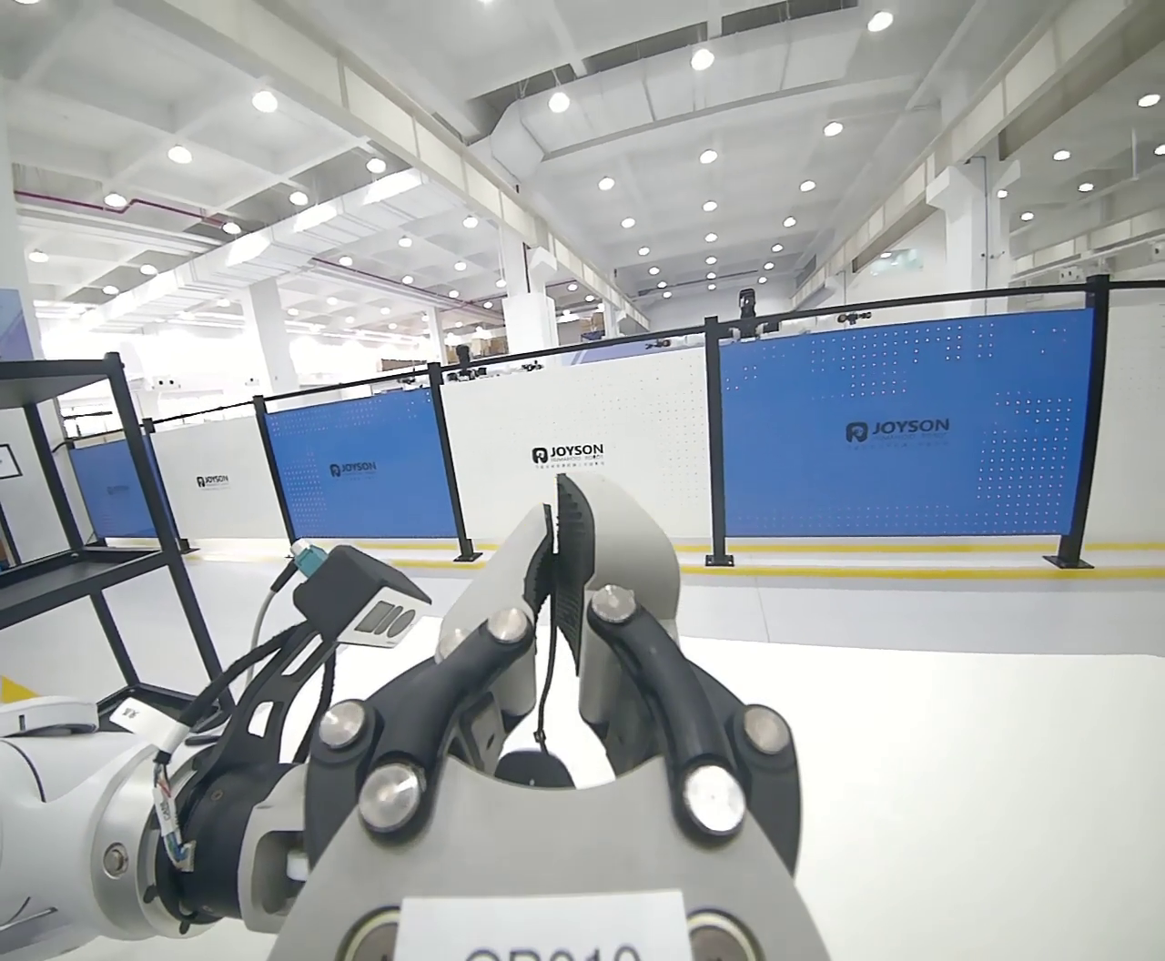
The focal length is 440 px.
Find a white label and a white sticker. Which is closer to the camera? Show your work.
White label: pixel (644, 925), depth ≈ 4.7 cm
White sticker: pixel (147, 722), depth ≈ 16.7 cm
Compare the depths: 4.7 < 16.7
Closer: white label
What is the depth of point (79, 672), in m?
1.773
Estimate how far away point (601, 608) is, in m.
0.086
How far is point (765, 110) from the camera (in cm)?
365.6
